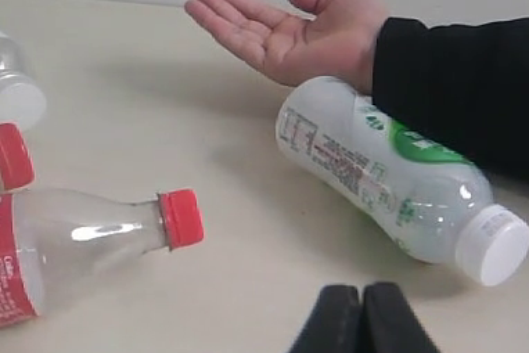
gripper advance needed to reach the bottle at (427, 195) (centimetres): 22
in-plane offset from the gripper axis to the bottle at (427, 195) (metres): 0.04 right, then 0.07 down
